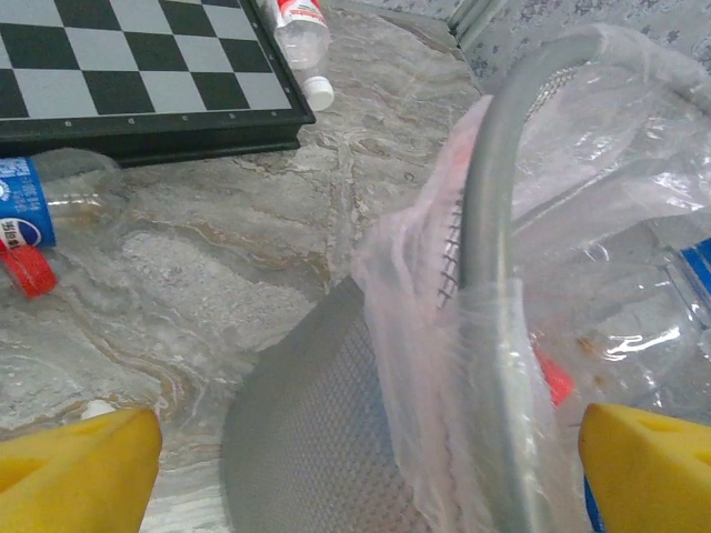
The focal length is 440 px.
> Consider two statements: the bottle at <56, 193> is to the right of the white cap at <317, 88>, and the bottle at <56, 193> is to the left of the white cap at <317, 88>. Which statement fails, the second claim or the first claim?
the first claim
> Measuring horizontal pixel position from the image's left edge, is the white cap at <317, 88> farther from that edge than the bottle at <56, 193>?
yes
> Cutting a taut straight cable from the camera to each object, which object, the bottle at <56, 193> or the white cap at <317, 88>, gets the shorter cable?
the bottle
